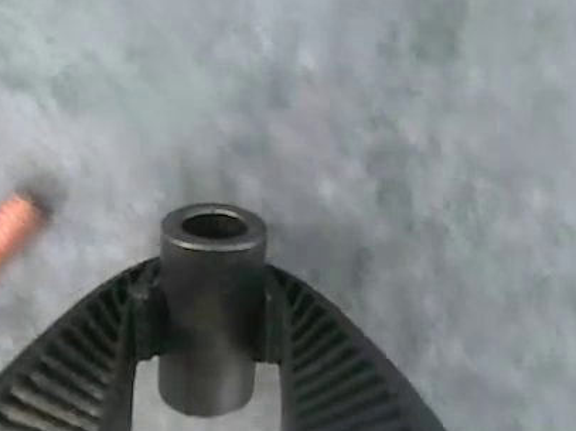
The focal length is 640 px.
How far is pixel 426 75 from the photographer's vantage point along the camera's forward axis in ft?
0.425

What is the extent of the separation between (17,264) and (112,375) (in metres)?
0.042

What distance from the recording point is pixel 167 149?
127 millimetres

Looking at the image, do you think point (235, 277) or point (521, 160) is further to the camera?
point (521, 160)

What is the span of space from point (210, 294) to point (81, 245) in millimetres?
34

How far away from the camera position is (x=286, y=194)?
130mm

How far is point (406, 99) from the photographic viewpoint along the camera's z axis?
13.0 cm

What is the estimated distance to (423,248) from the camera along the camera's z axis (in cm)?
13.5

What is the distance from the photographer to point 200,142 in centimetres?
12.7

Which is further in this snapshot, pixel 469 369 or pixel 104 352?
pixel 469 369

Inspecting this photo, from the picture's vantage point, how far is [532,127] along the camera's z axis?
13.4 centimetres

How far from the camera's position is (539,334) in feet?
0.462

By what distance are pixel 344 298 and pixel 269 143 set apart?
0.118 feet

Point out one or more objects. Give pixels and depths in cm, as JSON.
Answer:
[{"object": "black sleeve", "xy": [212, 249], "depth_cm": 10.6}]

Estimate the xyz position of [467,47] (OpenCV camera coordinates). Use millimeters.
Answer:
(36, -34, 129)

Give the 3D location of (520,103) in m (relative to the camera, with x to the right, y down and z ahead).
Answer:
(0.047, -0.023, 0.133)
